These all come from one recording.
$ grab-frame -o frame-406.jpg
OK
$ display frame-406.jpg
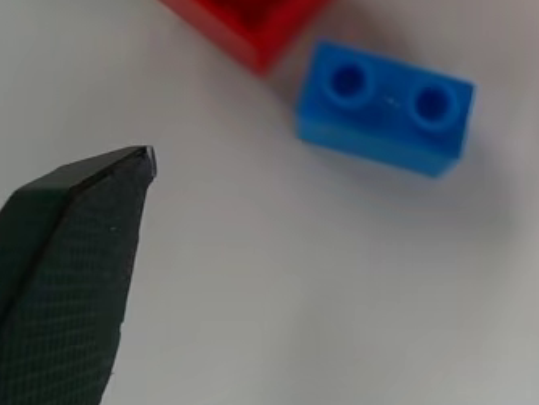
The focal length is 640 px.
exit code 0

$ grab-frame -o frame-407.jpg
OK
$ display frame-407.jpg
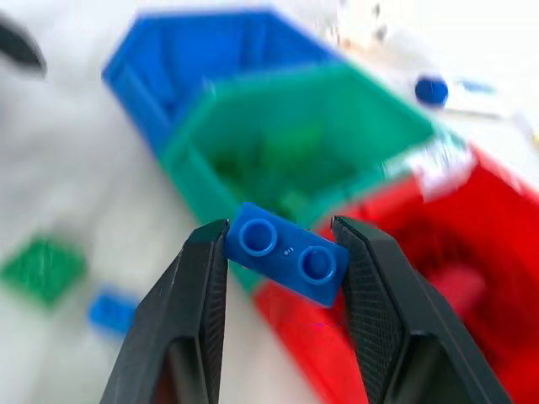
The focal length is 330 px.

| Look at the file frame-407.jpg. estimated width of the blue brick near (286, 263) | 15 millimetres |
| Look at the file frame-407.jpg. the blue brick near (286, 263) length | 33 millimetres |
